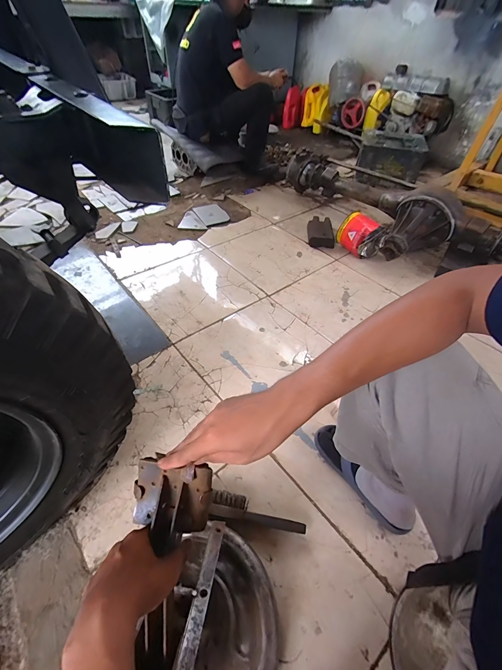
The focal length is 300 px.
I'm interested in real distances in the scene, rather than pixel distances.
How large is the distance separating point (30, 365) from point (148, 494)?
0.662 ft

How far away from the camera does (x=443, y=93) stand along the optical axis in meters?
1.85

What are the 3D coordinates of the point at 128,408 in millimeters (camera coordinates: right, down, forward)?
(-219, 131, 541)

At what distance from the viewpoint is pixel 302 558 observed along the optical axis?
1.915 feet

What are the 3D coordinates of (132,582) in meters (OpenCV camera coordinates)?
(-0.107, 0.223, 0.273)

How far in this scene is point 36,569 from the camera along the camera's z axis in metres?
0.57

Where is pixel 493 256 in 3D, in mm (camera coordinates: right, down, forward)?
(981, -318, 1226)

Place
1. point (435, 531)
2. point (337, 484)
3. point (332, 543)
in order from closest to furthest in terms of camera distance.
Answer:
point (435, 531) → point (332, 543) → point (337, 484)

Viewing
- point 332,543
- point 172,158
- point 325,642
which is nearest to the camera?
point 325,642

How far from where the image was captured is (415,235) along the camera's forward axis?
1307mm

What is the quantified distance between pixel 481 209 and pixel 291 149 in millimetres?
1376

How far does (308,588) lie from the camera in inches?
21.71

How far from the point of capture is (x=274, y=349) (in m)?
0.97

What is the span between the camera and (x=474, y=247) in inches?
49.49

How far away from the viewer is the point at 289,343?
38.81 inches

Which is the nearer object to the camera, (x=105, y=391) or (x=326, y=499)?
(x=105, y=391)

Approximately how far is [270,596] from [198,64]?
2031 millimetres

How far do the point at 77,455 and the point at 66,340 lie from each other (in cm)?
24.6

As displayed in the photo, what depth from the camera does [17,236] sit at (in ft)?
4.41

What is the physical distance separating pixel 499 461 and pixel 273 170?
190.0 cm

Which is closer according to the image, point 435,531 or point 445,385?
point 445,385

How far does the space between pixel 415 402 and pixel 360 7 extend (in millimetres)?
2397

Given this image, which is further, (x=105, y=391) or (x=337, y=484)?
(x=337, y=484)
